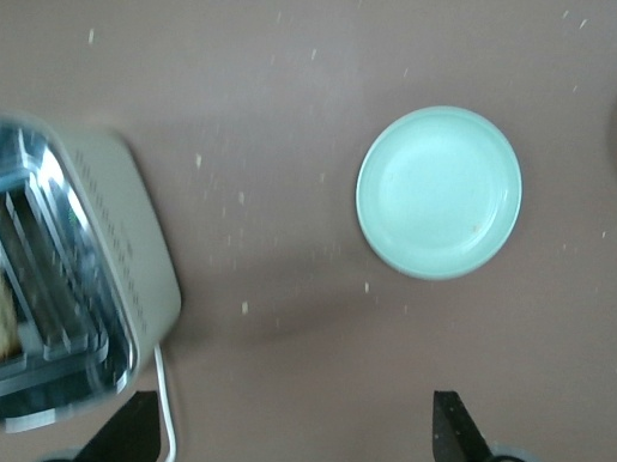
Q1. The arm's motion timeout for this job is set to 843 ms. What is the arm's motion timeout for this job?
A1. The motion timeout is 843 ms.

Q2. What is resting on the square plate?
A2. The plate is round, and it's empty.

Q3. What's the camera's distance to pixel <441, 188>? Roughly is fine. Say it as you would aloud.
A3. fifty-five centimetres

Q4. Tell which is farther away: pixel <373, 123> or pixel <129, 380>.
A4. pixel <373, 123>

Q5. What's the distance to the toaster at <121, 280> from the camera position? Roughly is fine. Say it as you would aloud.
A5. forty centimetres

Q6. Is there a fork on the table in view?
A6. No, there is no fork in view.

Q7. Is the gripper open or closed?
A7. The gripper is open, with its two black fingers set wide apart.

